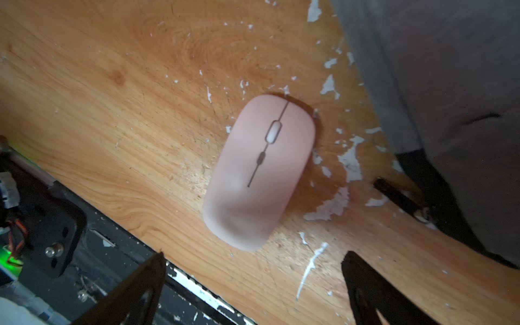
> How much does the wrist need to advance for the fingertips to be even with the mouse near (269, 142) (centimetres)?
5.0
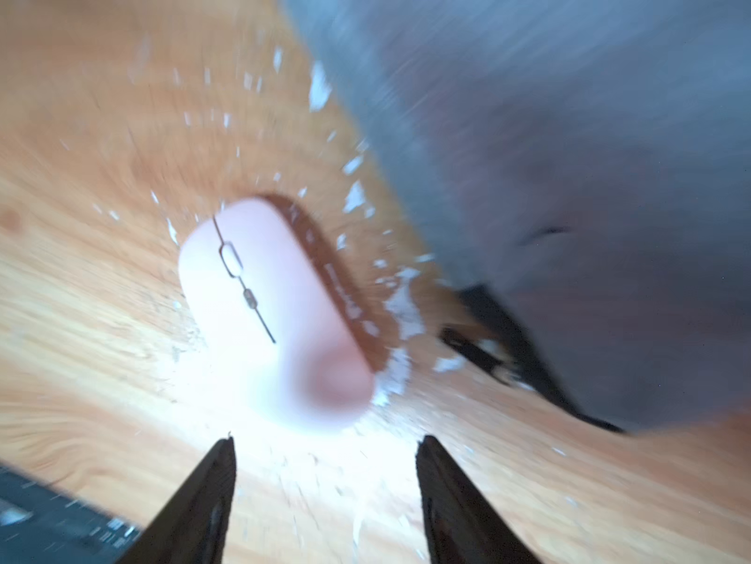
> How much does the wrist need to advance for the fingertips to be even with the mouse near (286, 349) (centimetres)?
4.6
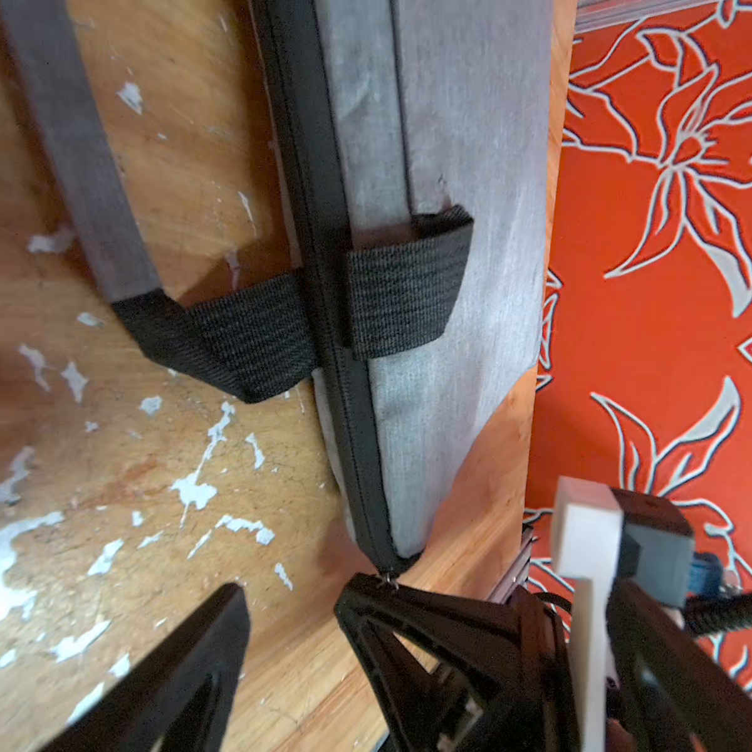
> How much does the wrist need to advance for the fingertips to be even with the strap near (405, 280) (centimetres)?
8.7
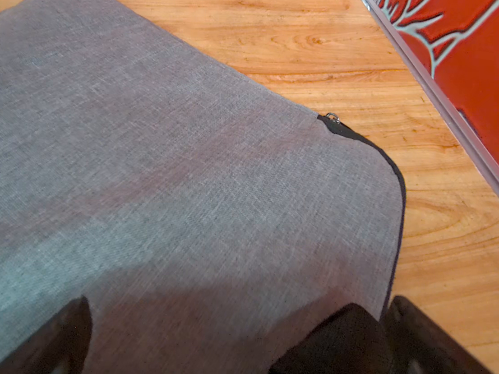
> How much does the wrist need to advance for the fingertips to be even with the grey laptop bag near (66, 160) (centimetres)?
6.2
